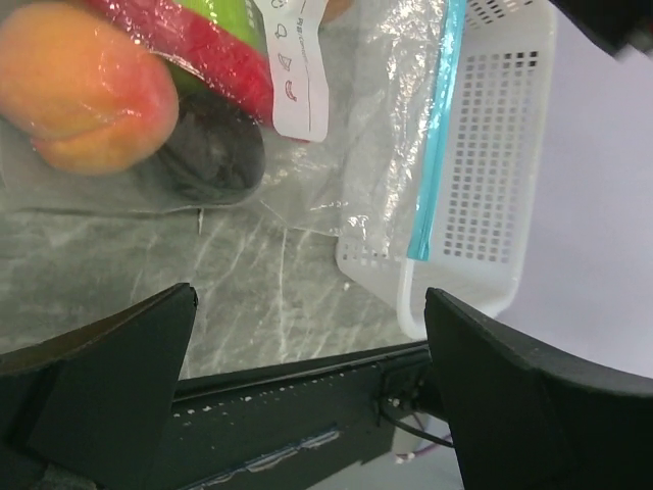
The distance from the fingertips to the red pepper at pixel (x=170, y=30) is 5.1 inches.
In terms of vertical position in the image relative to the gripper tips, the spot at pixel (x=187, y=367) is further down.
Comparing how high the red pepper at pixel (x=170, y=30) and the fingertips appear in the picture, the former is higher.
